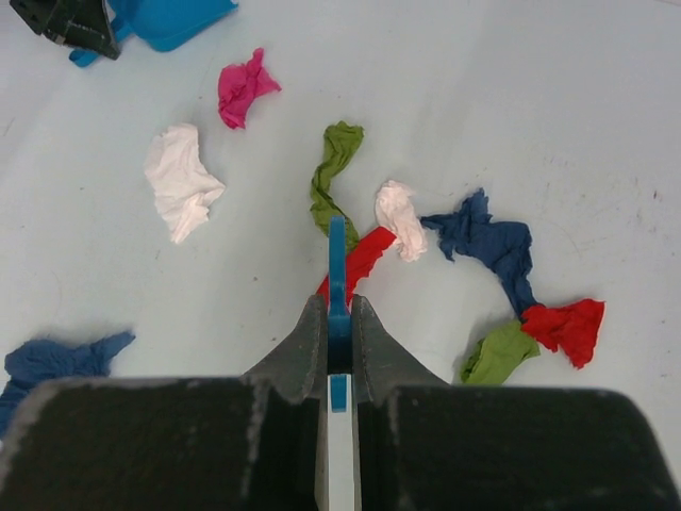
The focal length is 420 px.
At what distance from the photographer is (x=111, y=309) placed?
0.410 m

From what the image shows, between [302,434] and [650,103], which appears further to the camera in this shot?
[650,103]

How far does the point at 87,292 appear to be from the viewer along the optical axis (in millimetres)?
415

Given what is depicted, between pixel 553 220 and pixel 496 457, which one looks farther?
pixel 553 220

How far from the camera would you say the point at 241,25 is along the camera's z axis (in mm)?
489

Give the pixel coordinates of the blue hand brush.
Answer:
[337,257]

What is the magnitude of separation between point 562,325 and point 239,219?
1.063 feet

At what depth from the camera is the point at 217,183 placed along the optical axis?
43.2cm

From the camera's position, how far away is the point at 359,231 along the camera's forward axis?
41.7 cm

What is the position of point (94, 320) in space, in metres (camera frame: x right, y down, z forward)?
(-0.244, 0.066, 0.408)

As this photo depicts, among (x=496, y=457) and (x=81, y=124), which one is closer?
(x=496, y=457)

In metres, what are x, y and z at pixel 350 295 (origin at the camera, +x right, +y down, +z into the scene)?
(0.008, 0.038, 0.386)

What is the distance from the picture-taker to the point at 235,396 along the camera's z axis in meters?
0.034

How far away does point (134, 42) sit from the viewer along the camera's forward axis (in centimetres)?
49.0

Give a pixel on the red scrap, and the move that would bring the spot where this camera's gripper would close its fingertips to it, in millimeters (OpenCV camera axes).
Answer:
[367, 257], offset (25, -15, 232)

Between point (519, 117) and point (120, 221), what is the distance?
1.429 feet

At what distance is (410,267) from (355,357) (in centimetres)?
32.1

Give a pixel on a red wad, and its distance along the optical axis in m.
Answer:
[569, 325], 0.371 m

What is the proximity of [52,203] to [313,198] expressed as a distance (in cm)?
28.1

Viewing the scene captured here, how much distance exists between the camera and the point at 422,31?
0.474 m

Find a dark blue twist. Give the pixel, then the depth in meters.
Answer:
[484, 243], 0.397 meters

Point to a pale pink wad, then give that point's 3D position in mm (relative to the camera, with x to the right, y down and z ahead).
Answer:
[401,216], at (57, -36, 399)
